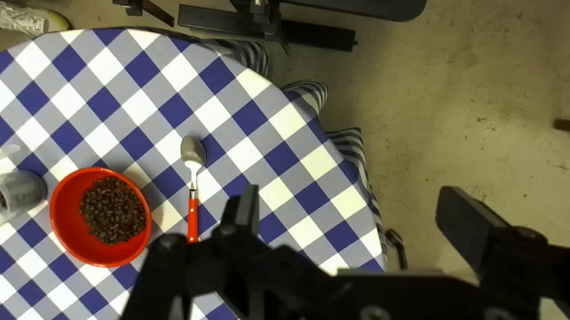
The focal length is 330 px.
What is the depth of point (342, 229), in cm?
53.6
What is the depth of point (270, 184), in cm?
52.7
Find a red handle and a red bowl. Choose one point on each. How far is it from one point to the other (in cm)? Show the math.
Red handle: pixel (193, 216), depth ≈ 53.1 cm
Red bowl: pixel (71, 222), depth ≈ 53.4 cm
Difference across the image ≈ 20.0 cm
Depth difference = 53.4 − 53.1 = 0.3 cm
Straight-line distance = √(difference across the image² + depth difference²) = √(20.0² + 0.3²) = 20.0 cm
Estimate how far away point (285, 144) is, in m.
0.512
